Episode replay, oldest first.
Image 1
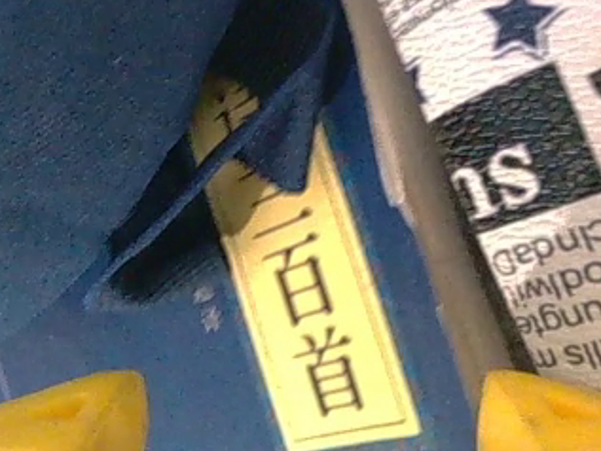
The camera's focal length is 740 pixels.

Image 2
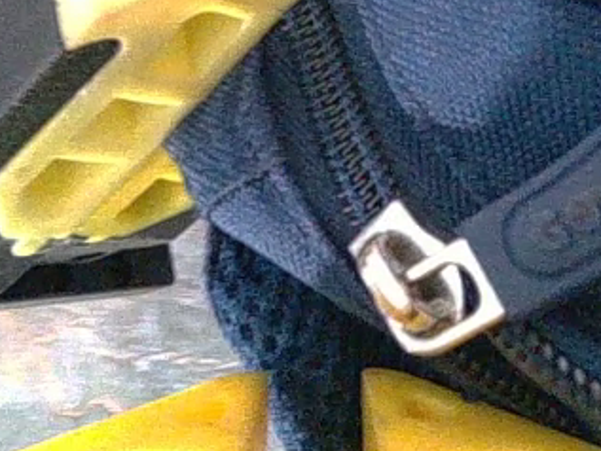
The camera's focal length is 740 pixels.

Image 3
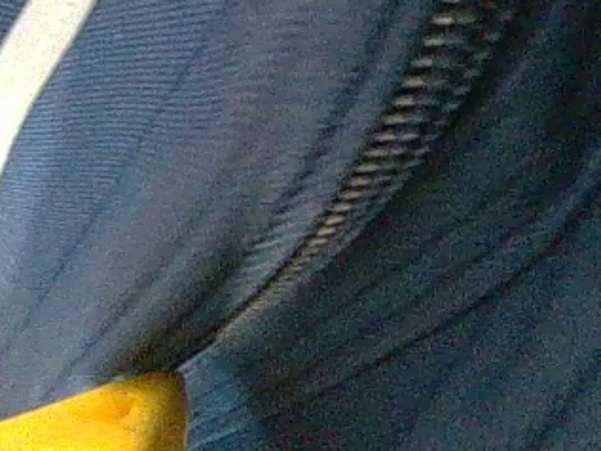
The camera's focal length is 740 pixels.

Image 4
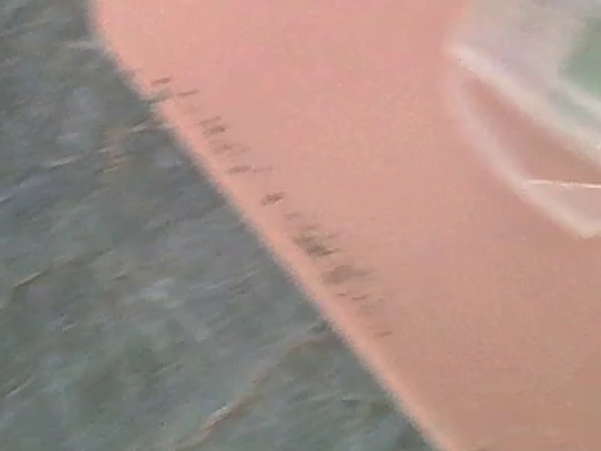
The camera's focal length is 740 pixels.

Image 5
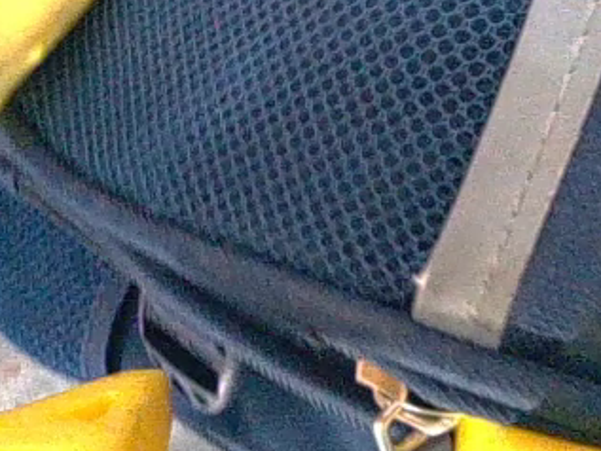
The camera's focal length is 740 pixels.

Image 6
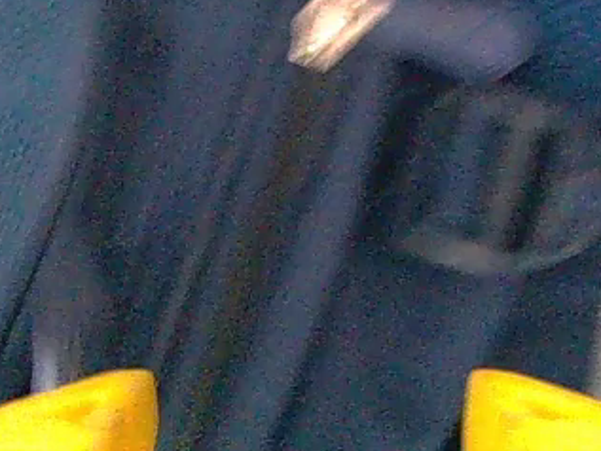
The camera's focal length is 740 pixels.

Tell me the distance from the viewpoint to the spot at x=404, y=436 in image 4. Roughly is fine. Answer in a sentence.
The camera is separated from the spot at x=404, y=436 in image 4 by 161 millimetres.
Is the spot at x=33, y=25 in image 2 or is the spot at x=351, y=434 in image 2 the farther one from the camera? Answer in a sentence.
Between the spot at x=33, y=25 in image 2 and the spot at x=351, y=434 in image 2, the more distant from the lens is the spot at x=351, y=434 in image 2.
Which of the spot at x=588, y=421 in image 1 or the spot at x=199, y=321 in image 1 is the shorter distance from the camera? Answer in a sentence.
Out of the spot at x=588, y=421 in image 1 and the spot at x=199, y=321 in image 1, closest to the camera is the spot at x=588, y=421 in image 1.
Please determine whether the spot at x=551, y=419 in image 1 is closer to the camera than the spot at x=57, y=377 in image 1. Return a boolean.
true
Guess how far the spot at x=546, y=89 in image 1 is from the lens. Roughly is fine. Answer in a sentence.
Seen from the camera, the spot at x=546, y=89 in image 1 lies at a depth of 83 millimetres.
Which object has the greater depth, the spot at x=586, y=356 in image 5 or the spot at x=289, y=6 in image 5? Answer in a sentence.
Between the spot at x=586, y=356 in image 5 and the spot at x=289, y=6 in image 5, the object deeper in the scene is the spot at x=289, y=6 in image 5.
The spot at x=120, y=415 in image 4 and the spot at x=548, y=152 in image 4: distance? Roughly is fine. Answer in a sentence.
The spot at x=120, y=415 in image 4 and the spot at x=548, y=152 in image 4 are 119 millimetres apart.
